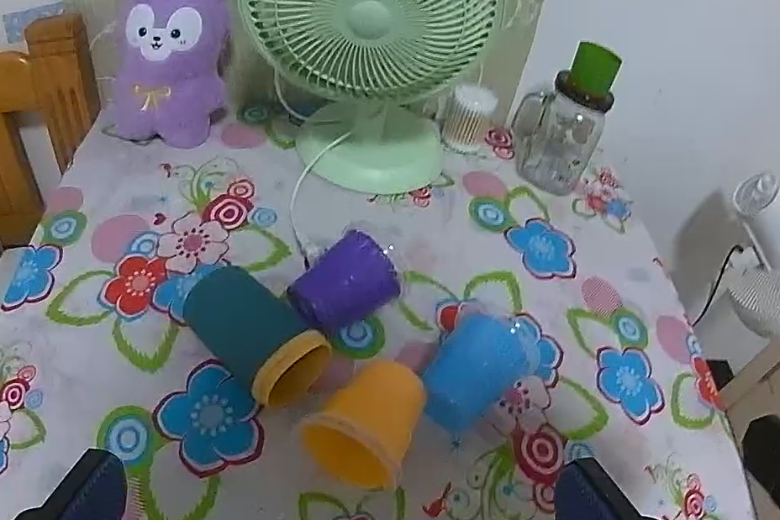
Could a parallel gripper set to 0.1 meters close around the blue cup?
A) Yes
B) No
A
how long is the thing, the blue cup
A) 0.169 meters
B) 0.047 meters
C) 0.320 meters
D) 0.089 meters
D
I'd like to know which is nearer the camera: the blue cup or the green cap.
A) the blue cup
B) the green cap
A
